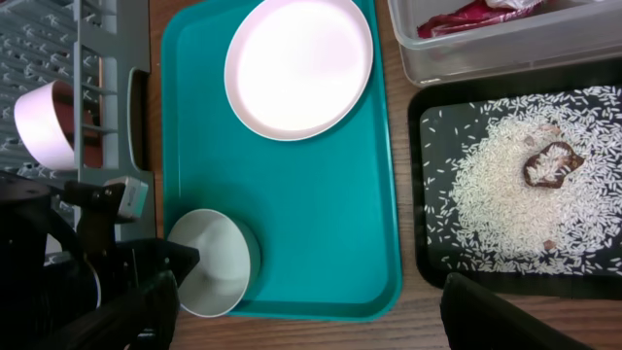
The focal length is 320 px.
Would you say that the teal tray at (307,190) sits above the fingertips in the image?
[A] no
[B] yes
[B]
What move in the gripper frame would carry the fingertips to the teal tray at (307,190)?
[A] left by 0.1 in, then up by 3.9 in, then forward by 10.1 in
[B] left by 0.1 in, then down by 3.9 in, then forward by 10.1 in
[B]
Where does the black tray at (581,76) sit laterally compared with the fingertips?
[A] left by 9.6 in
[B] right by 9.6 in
[B]
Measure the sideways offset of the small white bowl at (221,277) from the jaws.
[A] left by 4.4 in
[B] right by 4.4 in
[A]
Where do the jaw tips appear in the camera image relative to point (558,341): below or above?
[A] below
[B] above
[B]
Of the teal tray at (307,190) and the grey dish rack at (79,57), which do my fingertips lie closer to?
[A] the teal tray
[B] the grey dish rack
[A]
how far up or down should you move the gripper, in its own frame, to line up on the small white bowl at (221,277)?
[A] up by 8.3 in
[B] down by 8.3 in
[B]
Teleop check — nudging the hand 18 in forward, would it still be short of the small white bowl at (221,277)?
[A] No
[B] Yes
[A]
